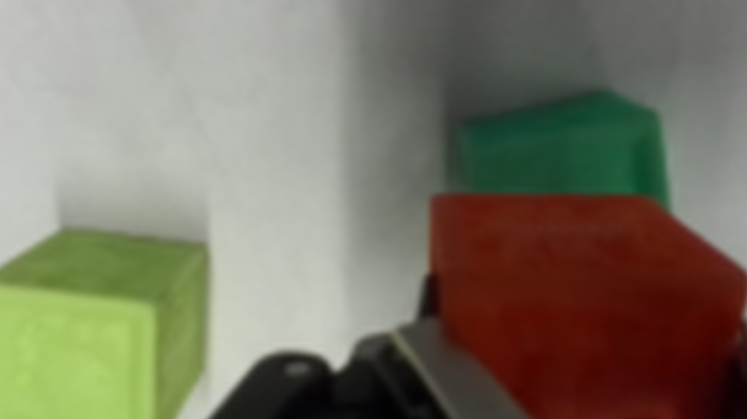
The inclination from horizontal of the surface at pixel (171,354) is 88 deg.
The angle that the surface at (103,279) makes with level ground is 86 deg.
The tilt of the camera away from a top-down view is 16 deg.
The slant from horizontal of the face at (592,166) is 2 deg.
